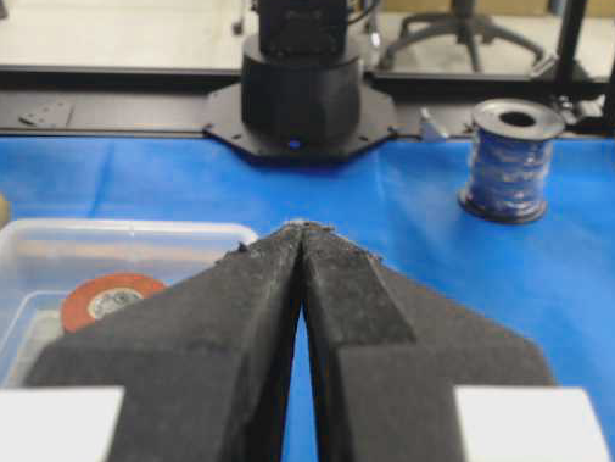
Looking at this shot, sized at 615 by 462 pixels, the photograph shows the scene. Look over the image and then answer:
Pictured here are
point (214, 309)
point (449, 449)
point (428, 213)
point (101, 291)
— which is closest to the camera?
point (449, 449)

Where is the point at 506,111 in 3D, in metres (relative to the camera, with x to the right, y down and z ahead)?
(0.181, -0.109, 0.708)

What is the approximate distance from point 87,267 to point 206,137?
0.309 meters

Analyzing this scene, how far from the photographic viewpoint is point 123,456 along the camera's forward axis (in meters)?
0.077

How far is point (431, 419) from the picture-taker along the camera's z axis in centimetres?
8.2

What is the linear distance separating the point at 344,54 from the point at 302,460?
44.4cm

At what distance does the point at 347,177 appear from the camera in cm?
77.7

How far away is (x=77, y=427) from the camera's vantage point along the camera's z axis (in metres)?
0.078

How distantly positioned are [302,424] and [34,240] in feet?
0.761

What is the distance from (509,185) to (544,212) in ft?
0.185

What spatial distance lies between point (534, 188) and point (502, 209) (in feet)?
0.110

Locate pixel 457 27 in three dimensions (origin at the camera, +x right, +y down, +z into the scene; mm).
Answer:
(618, -840, 3192)

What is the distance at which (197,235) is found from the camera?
54.5 centimetres

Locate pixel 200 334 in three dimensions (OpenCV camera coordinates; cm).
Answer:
(-1.3, 1.3, 9.8)

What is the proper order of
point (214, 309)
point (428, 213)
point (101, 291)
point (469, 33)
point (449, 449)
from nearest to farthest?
point (449, 449) → point (214, 309) → point (101, 291) → point (428, 213) → point (469, 33)

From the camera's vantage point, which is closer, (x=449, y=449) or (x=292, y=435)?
(x=449, y=449)

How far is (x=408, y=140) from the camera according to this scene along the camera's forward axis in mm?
850

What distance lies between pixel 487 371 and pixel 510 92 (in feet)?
3.033

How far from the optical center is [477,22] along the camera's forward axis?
10.487ft

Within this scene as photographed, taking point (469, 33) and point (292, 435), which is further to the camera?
point (469, 33)

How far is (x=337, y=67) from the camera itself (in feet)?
2.505

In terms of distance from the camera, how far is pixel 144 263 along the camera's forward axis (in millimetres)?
553

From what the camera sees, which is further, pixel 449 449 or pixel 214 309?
pixel 214 309
